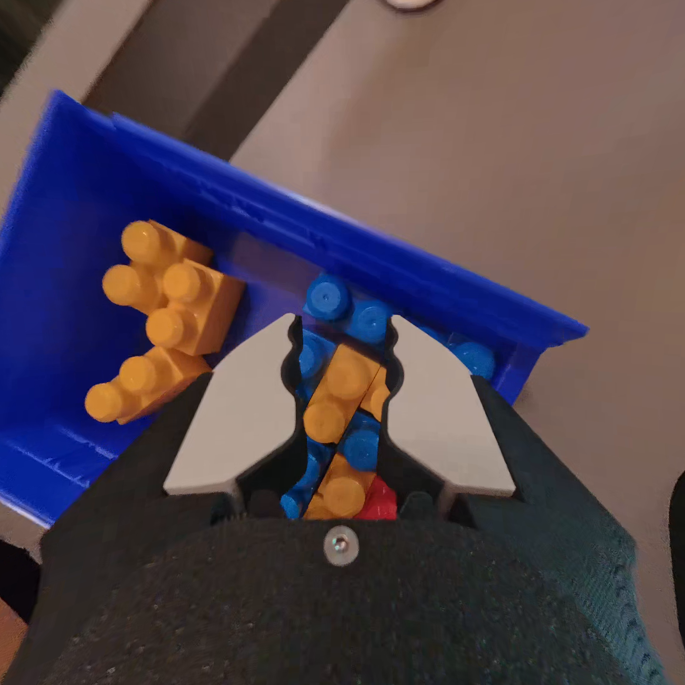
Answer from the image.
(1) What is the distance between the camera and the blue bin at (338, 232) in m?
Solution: 0.148 metres.
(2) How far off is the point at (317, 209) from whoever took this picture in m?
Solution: 0.137 metres.
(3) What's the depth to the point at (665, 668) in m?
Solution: 0.227 metres.
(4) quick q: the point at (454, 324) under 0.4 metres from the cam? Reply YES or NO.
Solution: YES.
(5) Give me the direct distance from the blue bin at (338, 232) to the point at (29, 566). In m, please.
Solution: 0.436 metres.
